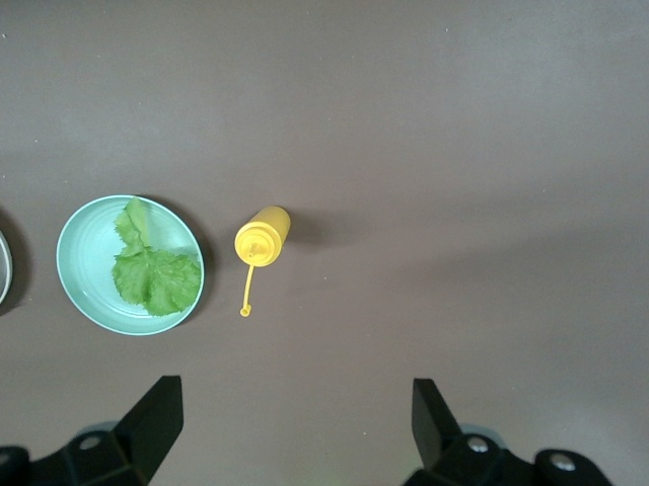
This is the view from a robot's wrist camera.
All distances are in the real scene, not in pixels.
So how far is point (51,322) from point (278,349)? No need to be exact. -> That's roughly 34 cm.
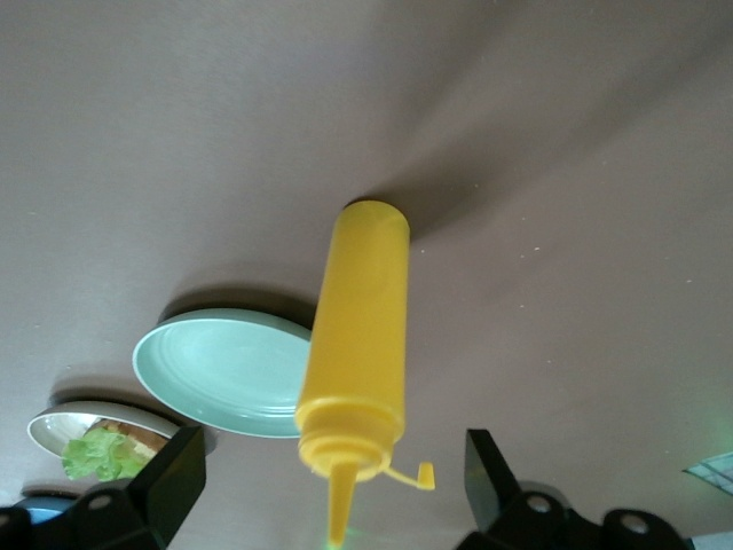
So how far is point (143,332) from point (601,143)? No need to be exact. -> That's roughly 38 cm.
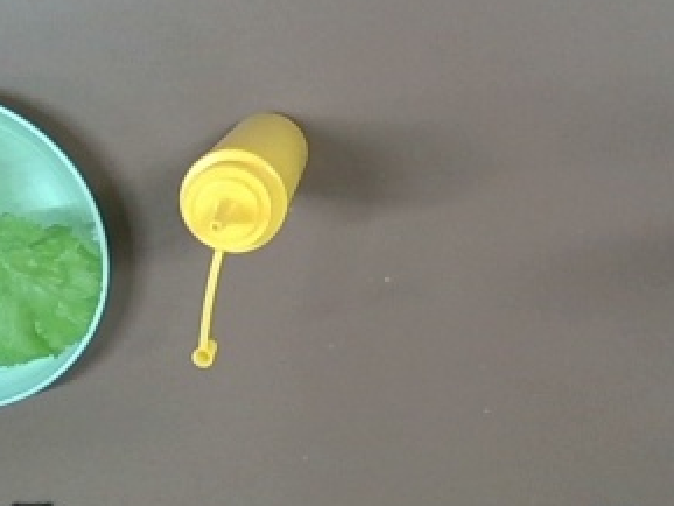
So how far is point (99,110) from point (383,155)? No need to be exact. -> That's roughly 17 cm.
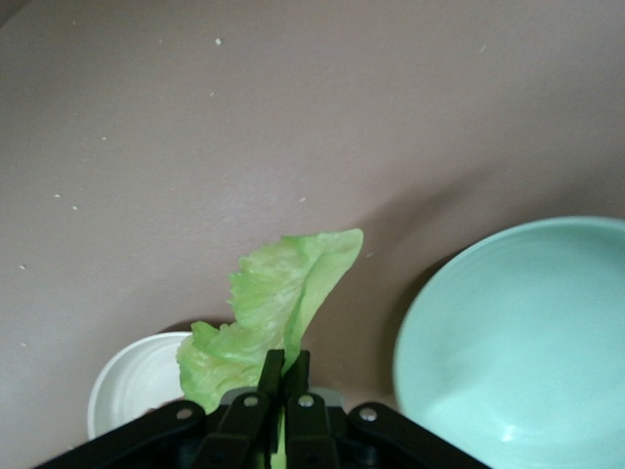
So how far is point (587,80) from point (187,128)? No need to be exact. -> That's roughly 27 cm.
